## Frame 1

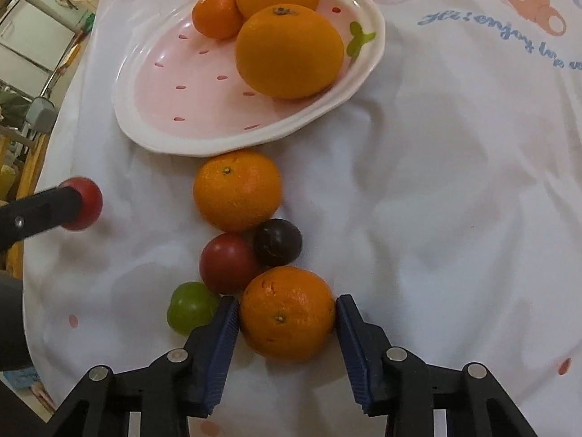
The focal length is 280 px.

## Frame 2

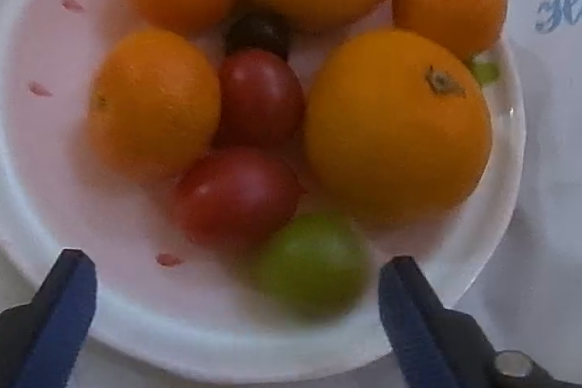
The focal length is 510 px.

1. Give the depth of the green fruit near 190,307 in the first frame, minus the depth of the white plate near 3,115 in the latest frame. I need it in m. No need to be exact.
-0.02m.
